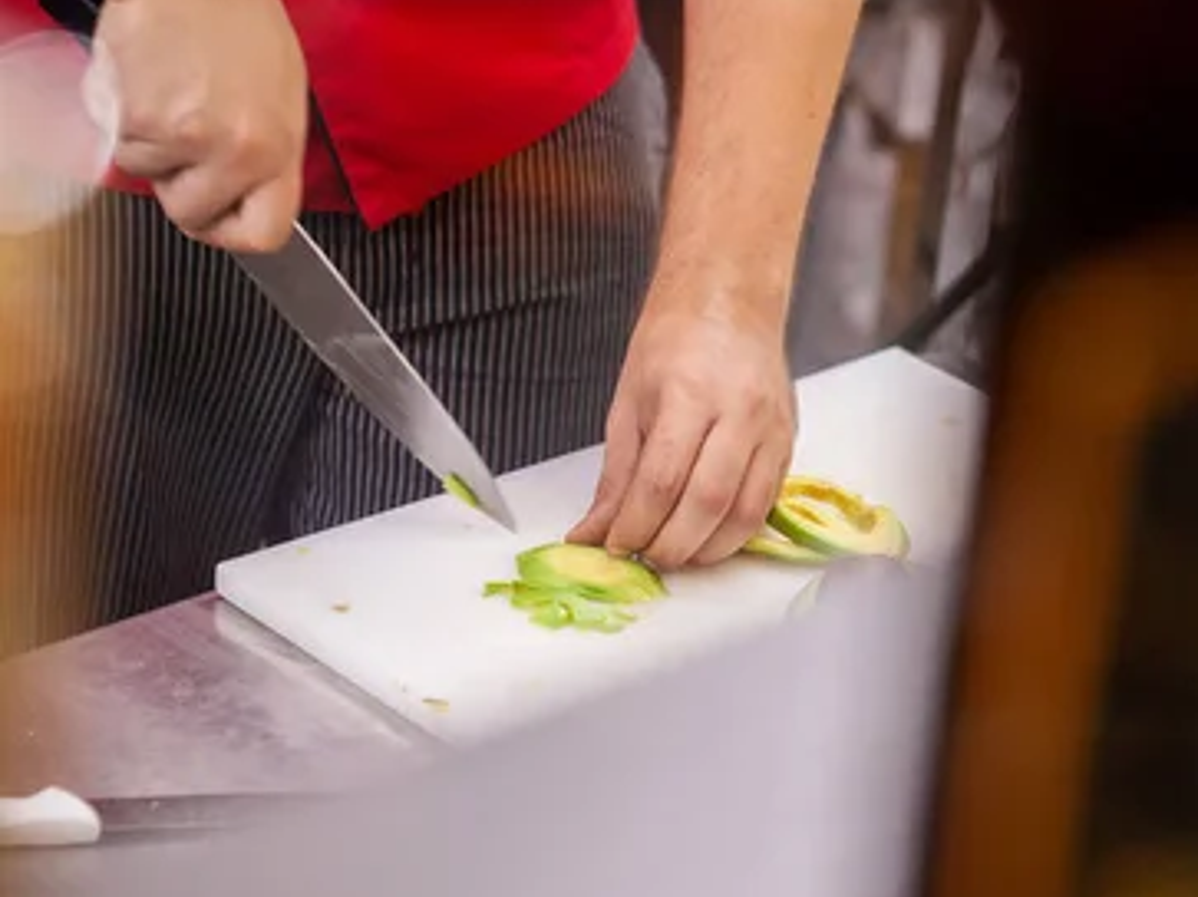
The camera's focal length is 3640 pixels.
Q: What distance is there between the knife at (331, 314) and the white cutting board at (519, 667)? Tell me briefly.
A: 0.19 metres
